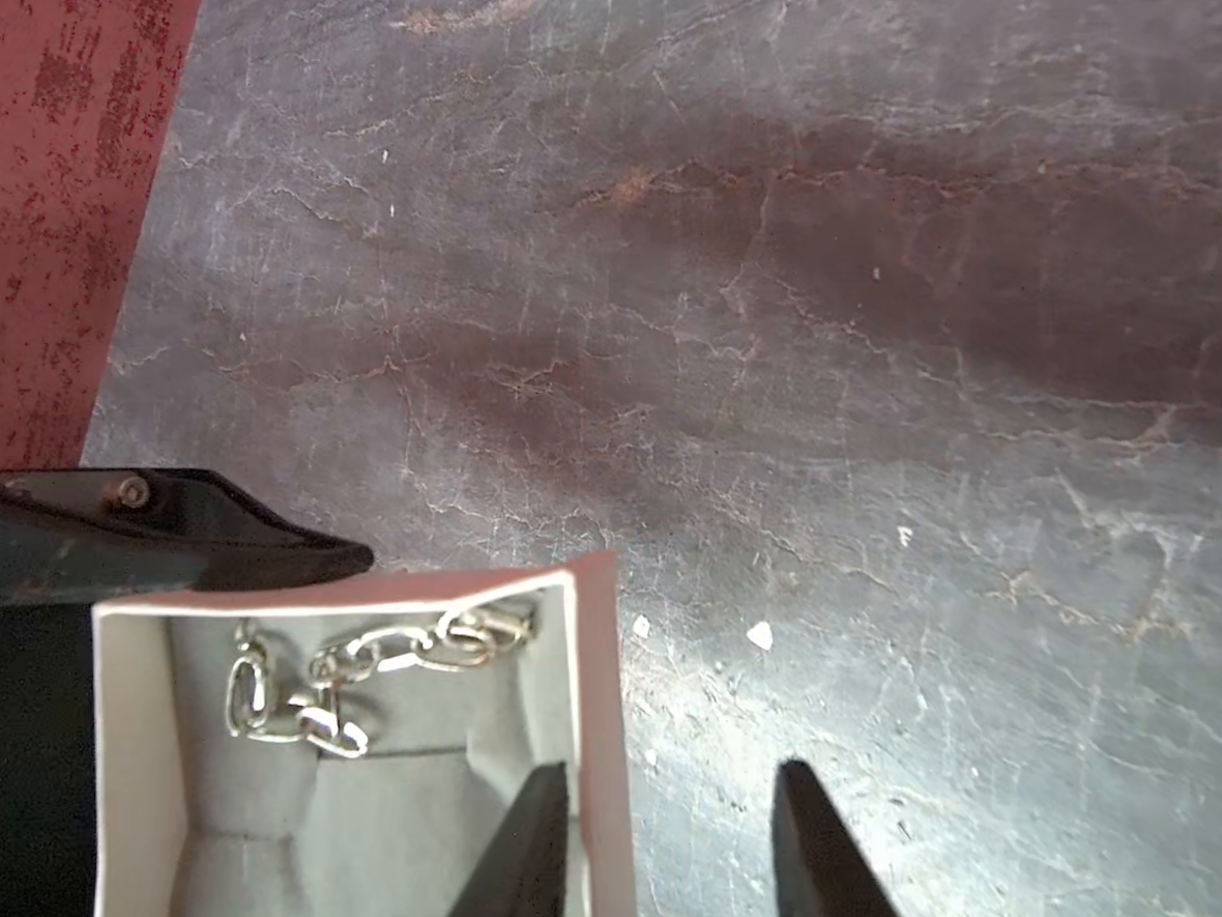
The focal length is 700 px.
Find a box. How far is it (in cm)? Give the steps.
Position in the image: (282, 860)
Edge pixels: (97, 800), (627, 800)
Apparent size = 627 - 97 = 530 px
Physical size ≈ 7.7 cm
Depth = focal length * physical size / apparent size = 700 * 7.7 / 530 = 10.2 cm
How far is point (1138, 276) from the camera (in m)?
0.195
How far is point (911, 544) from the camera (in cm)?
21.9
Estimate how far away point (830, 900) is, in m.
0.073
